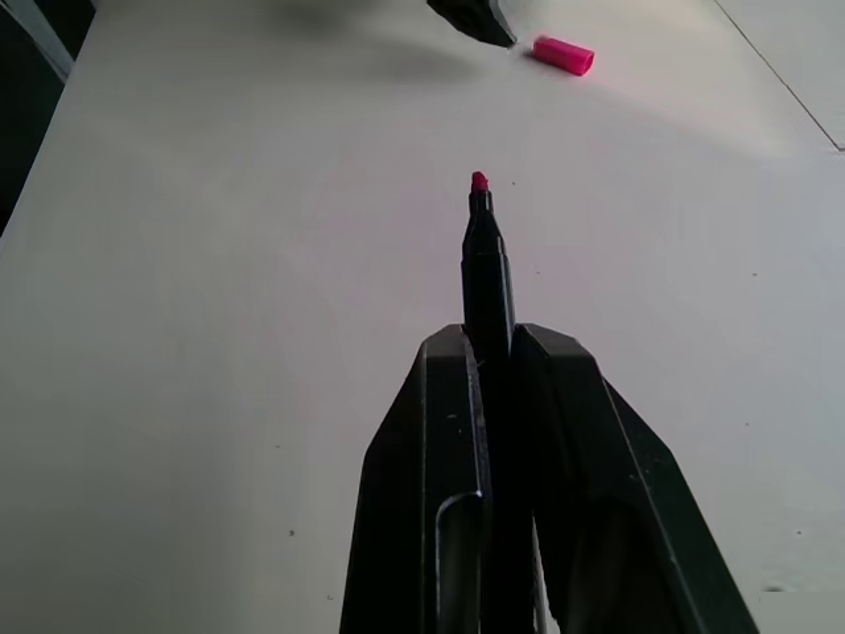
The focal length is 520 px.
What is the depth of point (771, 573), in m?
0.153
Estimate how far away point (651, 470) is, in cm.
6.0
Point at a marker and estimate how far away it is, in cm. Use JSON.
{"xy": [486, 258], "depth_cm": 9.5}
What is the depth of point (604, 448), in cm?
6.2
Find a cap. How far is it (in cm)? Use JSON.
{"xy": [565, 54], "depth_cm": 28.6}
